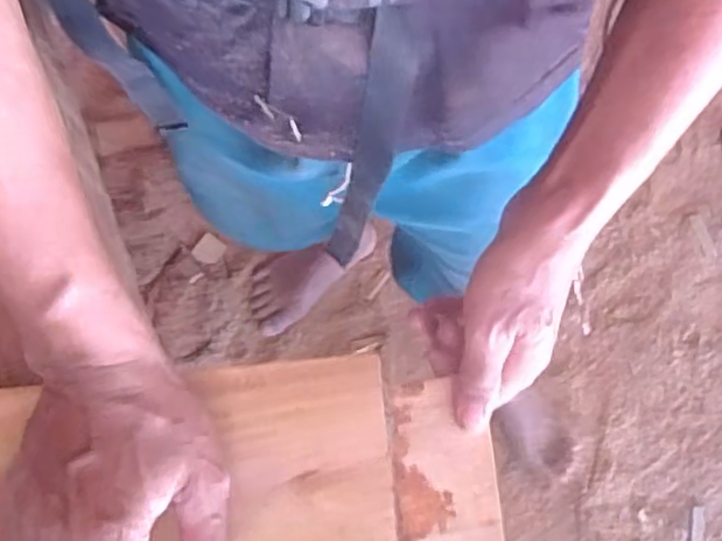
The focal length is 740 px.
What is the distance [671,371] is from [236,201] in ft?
2.43

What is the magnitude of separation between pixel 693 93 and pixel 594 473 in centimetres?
85.3

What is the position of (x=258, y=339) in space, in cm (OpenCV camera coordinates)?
(-15.2, 11.1, 118.7)

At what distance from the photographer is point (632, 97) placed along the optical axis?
0.34 metres

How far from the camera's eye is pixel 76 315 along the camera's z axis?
348 millimetres

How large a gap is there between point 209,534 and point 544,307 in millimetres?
199

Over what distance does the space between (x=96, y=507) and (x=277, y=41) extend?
22.4cm

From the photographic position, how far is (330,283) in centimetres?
120.2

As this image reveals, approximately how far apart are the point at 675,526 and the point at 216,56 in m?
0.97

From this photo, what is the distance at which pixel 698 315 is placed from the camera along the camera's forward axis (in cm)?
115.5

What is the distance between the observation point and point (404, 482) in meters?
0.40

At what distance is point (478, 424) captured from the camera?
1.310ft

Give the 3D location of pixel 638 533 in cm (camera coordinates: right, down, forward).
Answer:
(41.4, 39.2, 102.9)

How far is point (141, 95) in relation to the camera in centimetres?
52.8

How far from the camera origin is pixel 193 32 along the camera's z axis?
37.0cm

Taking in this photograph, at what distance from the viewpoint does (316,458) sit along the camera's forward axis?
39.6 centimetres

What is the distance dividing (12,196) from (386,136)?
0.18 meters

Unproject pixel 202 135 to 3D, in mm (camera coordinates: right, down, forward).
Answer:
(-111, -96, 569)
